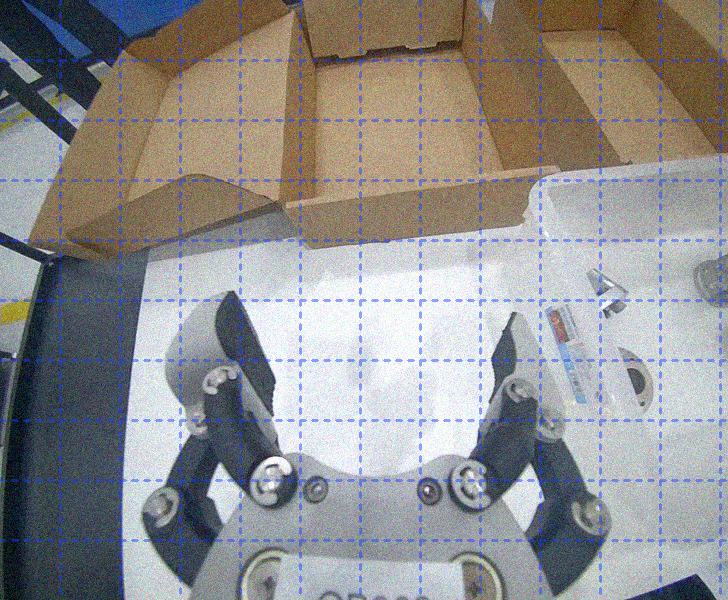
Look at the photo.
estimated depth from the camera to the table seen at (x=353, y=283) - 25.4 centimetres
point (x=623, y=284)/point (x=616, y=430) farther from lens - point (x=623, y=284)
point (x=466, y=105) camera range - 31.2 centimetres
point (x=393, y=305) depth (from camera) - 24.3 centimetres
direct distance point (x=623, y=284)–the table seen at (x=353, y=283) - 23.9 centimetres
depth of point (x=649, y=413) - 19.4 centimetres
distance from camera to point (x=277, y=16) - 31.8 centimetres
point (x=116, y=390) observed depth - 25.3 centimetres
